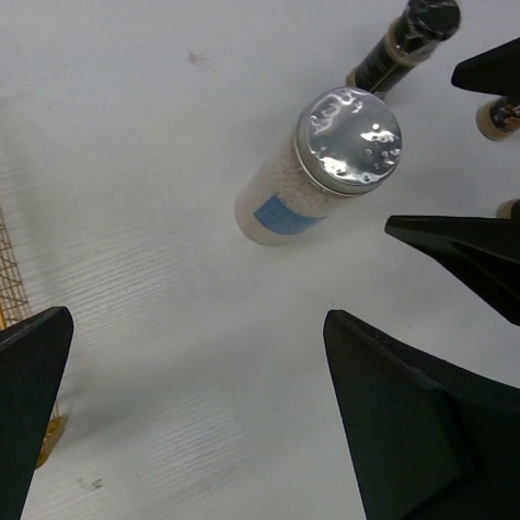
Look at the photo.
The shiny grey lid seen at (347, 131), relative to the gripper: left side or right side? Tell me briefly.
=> Right.
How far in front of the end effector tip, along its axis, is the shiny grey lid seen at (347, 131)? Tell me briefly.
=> 11.5 centimeters from the fingertips.
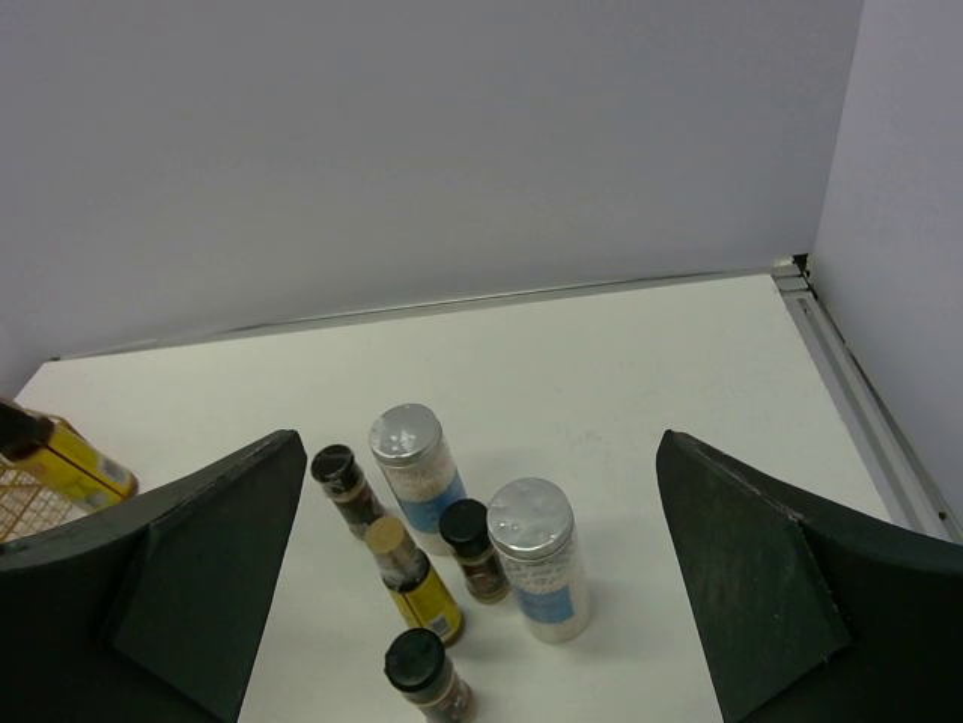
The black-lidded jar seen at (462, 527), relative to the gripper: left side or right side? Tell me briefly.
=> Left.
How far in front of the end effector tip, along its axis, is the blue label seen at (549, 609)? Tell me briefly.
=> 6.3 centimeters from the fingertips.
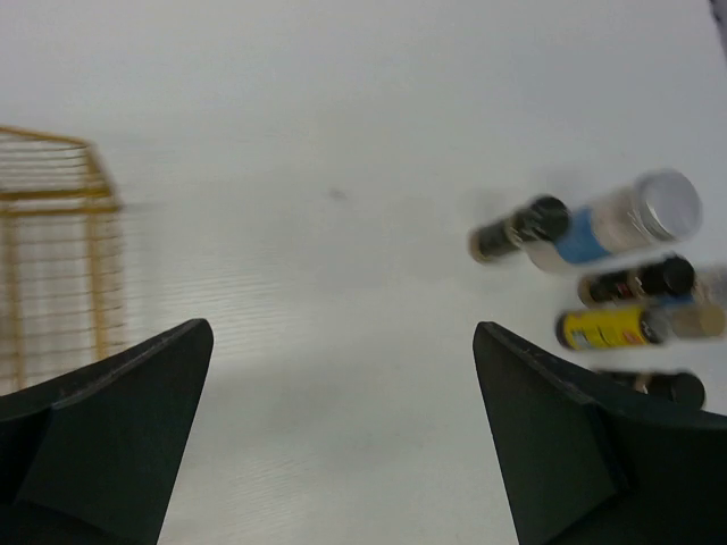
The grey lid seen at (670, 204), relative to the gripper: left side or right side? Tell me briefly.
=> Right.
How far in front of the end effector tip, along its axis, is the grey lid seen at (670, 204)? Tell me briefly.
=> 18.7 centimeters from the fingertips.
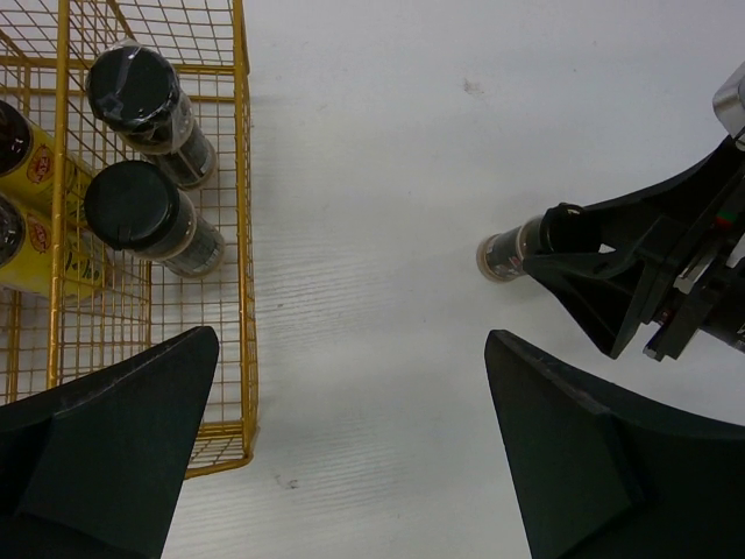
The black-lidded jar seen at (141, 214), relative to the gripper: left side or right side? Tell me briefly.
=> Left.
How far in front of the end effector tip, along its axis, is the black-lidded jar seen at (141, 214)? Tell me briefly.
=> 6.9 centimeters from the fingertips.
